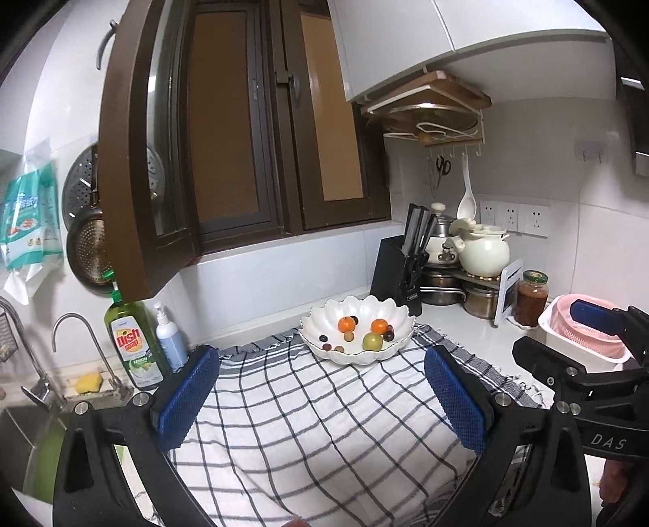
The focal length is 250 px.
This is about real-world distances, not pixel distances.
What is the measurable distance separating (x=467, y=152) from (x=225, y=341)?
90.1 centimetres

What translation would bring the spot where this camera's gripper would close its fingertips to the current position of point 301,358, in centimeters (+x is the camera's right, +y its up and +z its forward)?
(-4.9, -16.6, 44.9)

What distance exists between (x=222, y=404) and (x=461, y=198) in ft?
2.804

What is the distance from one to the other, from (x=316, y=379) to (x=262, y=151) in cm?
67.9

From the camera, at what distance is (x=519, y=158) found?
0.515m

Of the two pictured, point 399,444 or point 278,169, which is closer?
point 399,444

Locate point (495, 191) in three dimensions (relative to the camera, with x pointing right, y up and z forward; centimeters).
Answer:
(56.3, 27.4, 63.1)

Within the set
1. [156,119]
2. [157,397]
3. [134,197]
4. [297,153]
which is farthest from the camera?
[297,153]

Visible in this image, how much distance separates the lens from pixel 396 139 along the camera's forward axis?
765mm

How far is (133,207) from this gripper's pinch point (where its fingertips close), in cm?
31.2

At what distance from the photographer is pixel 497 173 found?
60.3cm

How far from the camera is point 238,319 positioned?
2.146 feet

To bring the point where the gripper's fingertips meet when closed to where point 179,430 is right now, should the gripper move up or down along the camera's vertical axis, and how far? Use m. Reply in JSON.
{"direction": "down", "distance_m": 0.021}

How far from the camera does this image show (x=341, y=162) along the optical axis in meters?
0.783

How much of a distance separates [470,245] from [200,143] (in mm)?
837

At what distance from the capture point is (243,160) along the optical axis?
2.293 feet

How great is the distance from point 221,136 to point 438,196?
2.425ft

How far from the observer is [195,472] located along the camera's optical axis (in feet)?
0.878

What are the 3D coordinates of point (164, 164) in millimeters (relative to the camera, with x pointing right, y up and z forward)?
(-361, 254, 447)

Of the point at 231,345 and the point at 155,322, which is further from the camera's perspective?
the point at 231,345

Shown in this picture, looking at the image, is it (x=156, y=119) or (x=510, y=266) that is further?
(x=510, y=266)

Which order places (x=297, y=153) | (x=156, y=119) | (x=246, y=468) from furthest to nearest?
(x=297, y=153), (x=156, y=119), (x=246, y=468)

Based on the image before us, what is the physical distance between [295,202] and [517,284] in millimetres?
714

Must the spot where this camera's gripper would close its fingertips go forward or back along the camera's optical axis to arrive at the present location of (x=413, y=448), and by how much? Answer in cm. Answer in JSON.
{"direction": "forward", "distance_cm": 16.8}

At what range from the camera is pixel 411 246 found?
2.017 feet

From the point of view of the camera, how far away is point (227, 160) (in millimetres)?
678

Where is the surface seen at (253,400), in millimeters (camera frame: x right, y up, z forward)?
(-138, -253, 447)
